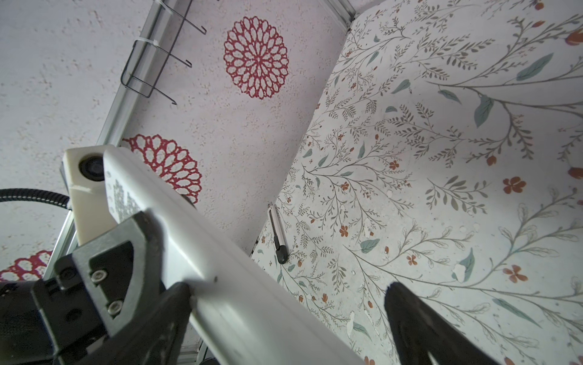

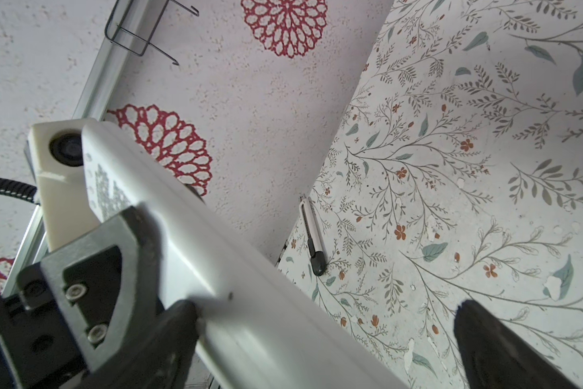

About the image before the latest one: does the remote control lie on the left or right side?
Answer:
left
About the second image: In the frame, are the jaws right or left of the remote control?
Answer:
right
